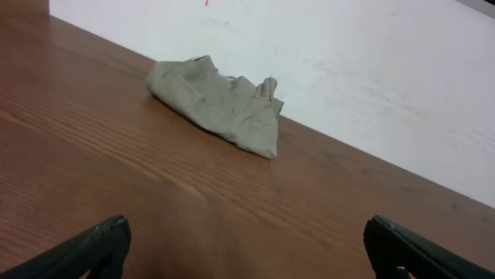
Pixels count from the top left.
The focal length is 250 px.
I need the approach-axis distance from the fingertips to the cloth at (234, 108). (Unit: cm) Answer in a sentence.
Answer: In the pointing direction, the distance still to close between the jaws and the cloth at (234, 108) is 36.8 cm.
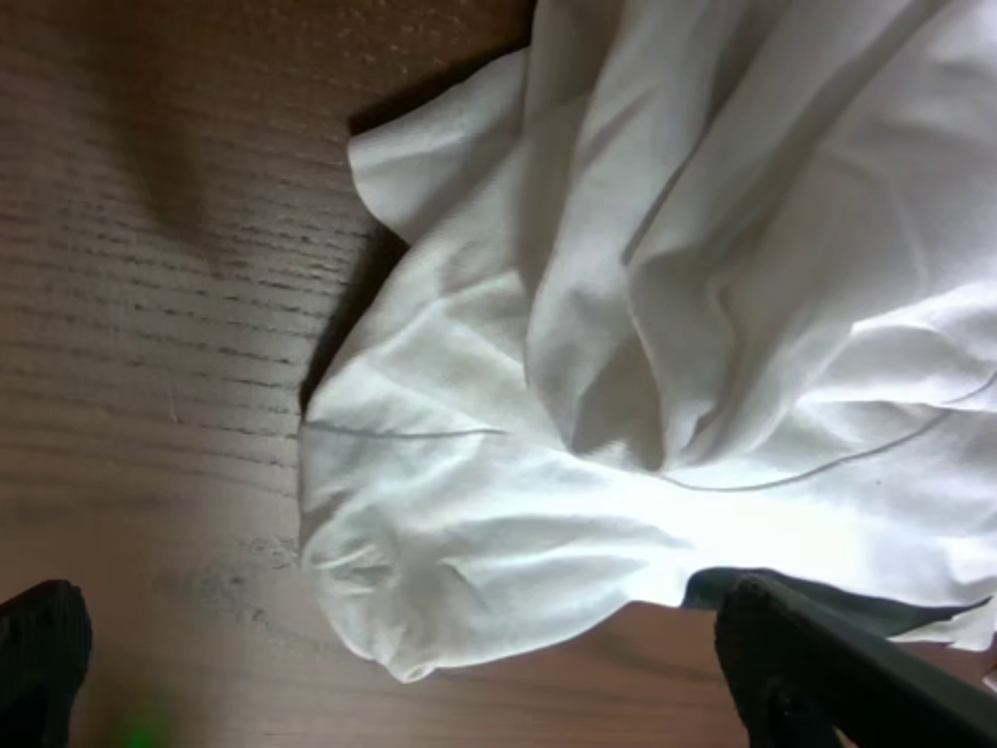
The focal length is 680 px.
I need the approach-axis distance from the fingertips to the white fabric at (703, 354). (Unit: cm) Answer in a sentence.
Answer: In the pointing direction, the distance still to close between the jaws and the white fabric at (703, 354) is 2.4 cm.
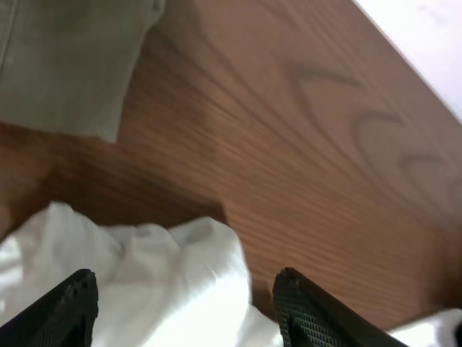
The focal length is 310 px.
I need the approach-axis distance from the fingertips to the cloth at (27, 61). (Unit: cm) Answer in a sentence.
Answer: In the pointing direction, the distance still to close between the jaws and the cloth at (27, 61) is 6.7 cm.
